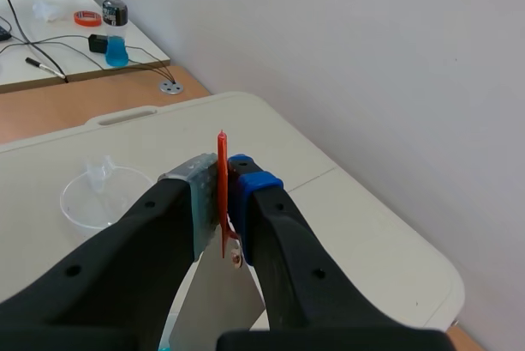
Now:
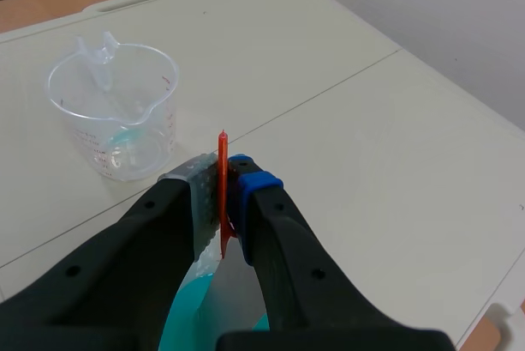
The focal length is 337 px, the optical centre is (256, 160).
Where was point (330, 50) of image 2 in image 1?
[281, 165]
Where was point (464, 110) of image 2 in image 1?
[383, 220]
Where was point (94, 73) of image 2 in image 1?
[94, 186]
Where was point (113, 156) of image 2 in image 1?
hidden
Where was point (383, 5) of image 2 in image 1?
[331, 125]
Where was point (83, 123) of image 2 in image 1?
[84, 230]
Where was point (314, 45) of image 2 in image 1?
[269, 160]
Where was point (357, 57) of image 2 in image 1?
[302, 172]
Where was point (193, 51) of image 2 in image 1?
[171, 162]
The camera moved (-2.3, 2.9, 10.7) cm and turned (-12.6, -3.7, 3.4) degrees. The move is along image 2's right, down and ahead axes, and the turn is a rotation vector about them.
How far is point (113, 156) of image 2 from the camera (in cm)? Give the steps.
In image 1: hidden, so can't triangulate
Depth by eye ≈ 26.2 cm
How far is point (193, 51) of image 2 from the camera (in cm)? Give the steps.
In image 1: (171, 162)
Lens distortion: small
Without the rotation = (171, 162) rotated by (12.6, 3.7, -3.4) degrees = (190, 92)
Disparity in y = 92 - 51 = 41 px
Pixels from centre = 92 - 160 = -68 px
Depth = (focal length · move down - pixels from centre · move ahead) / disparity = (337 · 2.9 - (-68) · 10.7) / 41 = (977.3 - (-727.6)) / 41 = 1704.9 / 41 = 41.6 cm
